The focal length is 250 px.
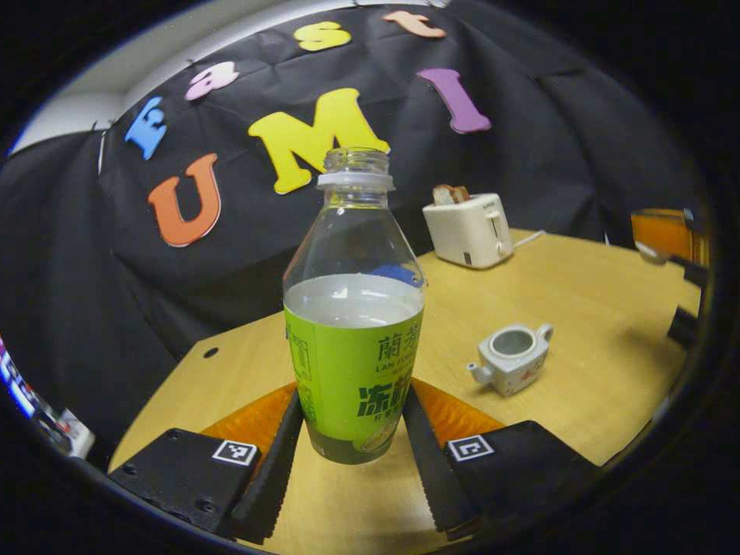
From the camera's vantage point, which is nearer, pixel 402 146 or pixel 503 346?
pixel 503 346

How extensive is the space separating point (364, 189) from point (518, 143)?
31.98 inches

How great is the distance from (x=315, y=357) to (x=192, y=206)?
74.2 cm

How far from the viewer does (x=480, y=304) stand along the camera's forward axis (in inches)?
15.11

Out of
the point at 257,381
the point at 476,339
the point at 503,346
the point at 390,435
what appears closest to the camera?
the point at 390,435

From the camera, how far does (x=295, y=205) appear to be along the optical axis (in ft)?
1.96

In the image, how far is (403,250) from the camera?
0.10 m

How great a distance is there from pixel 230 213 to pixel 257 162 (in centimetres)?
18.2

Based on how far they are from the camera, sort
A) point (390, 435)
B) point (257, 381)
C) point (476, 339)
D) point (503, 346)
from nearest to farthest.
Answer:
1. point (390, 435)
2. point (503, 346)
3. point (476, 339)
4. point (257, 381)

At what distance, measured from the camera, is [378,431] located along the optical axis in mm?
102

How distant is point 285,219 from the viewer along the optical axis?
0.60m

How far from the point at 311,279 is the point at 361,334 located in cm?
2.9

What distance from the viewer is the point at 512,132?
54.9 cm

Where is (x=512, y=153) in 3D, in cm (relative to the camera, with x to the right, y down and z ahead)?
(46.4, -44.4, 57.8)

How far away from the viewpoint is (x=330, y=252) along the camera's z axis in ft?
0.29

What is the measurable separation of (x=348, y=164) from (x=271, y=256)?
0.59m

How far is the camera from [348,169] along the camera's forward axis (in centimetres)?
8.8

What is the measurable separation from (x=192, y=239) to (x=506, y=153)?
1.01 meters

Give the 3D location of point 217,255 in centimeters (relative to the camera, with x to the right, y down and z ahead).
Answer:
(-42.8, -7.3, 59.1)

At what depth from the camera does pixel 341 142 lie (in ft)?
1.83

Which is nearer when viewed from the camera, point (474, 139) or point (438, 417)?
point (438, 417)

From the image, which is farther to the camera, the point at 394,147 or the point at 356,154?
the point at 394,147

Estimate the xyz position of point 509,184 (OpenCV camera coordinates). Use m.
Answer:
(0.446, -0.329, 0.624)
